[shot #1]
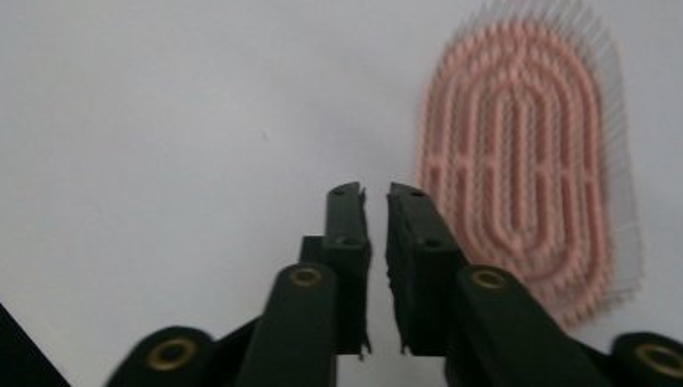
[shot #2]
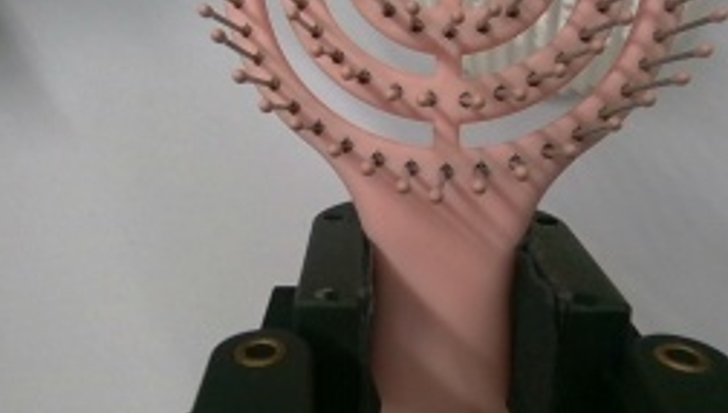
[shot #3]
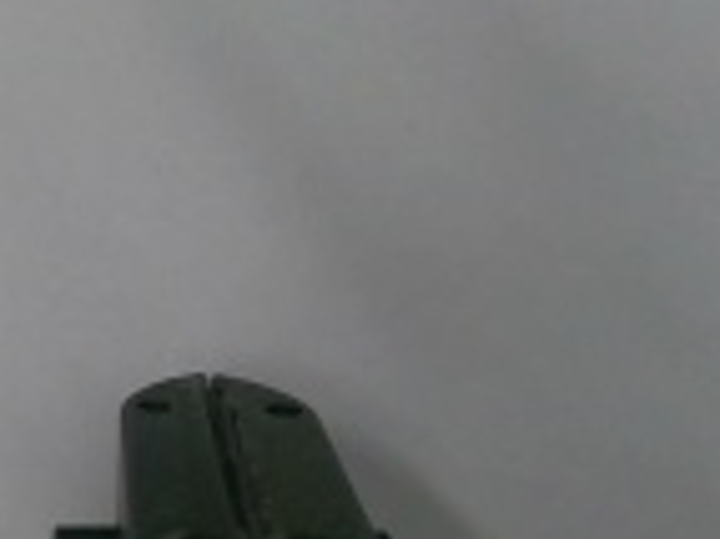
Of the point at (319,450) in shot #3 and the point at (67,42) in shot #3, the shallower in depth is the point at (319,450) in shot #3.
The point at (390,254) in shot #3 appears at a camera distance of 119 mm.
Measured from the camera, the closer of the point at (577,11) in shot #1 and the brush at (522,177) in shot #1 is the brush at (522,177) in shot #1.
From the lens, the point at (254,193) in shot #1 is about 163 mm away.
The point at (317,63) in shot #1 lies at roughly 180 mm from the camera.
